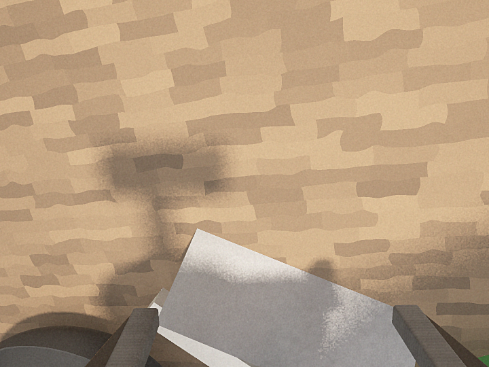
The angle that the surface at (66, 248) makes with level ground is 0°.
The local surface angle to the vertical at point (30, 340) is 4°.
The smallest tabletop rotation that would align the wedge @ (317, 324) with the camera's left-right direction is 19°.
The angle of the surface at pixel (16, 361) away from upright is 47°.
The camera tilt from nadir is 26°.
